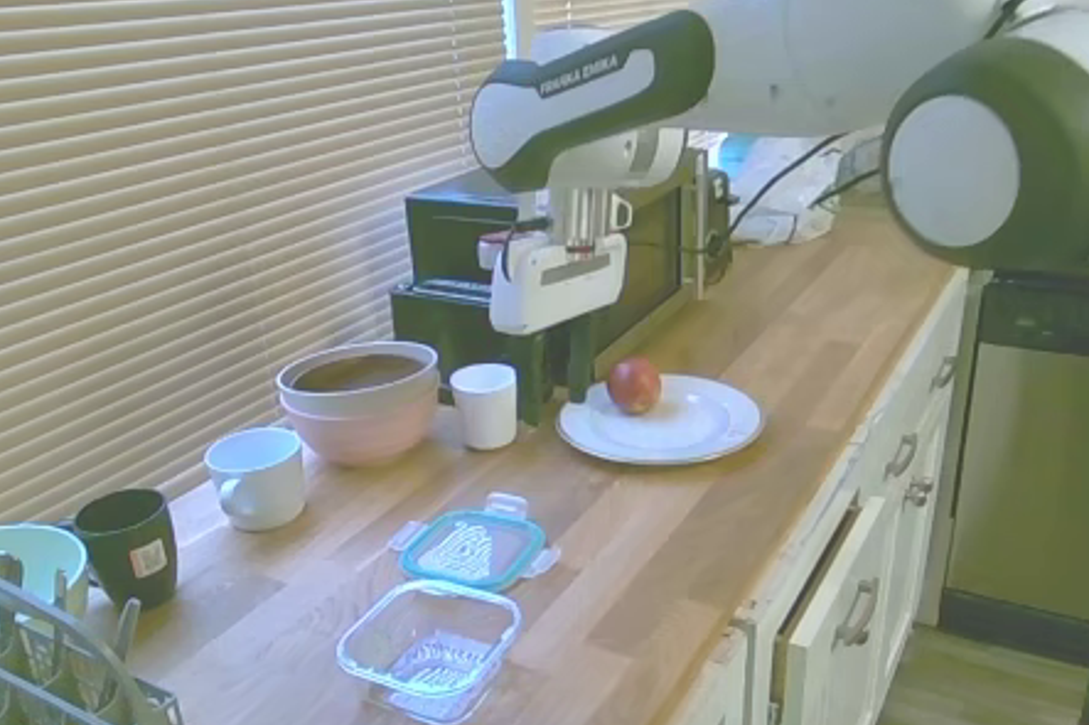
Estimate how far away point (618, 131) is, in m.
0.65
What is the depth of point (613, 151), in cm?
75.4
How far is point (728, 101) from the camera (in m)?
0.60
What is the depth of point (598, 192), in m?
0.86
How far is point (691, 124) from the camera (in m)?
0.62
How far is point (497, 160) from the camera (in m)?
0.74
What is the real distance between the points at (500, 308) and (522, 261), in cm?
4.6
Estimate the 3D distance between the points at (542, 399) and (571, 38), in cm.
31.6
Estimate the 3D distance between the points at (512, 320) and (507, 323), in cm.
0.6
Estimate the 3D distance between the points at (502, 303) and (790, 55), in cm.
35.3
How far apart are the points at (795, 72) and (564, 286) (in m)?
0.36
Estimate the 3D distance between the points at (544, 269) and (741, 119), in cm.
28.9
